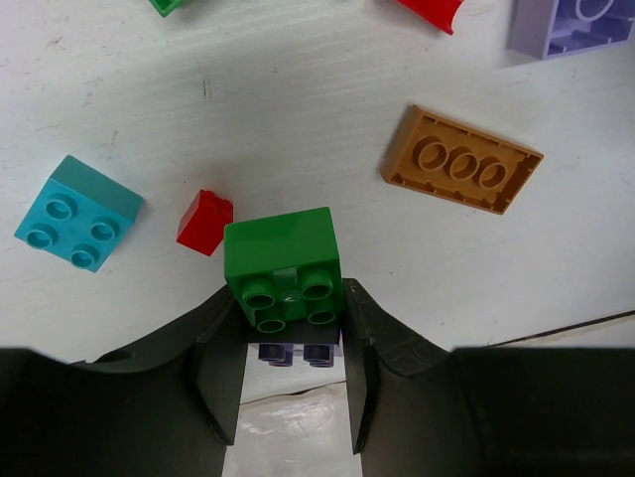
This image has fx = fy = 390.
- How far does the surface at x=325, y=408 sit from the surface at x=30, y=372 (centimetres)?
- 26.2 centimetres
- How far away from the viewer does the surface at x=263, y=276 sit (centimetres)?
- 10.5 centimetres
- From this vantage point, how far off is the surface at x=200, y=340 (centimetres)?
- 8.5 centimetres
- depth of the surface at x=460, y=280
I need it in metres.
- 0.223 metres
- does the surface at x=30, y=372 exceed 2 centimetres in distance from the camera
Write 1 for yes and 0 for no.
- 1
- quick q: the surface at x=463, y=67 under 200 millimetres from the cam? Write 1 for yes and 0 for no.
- 1
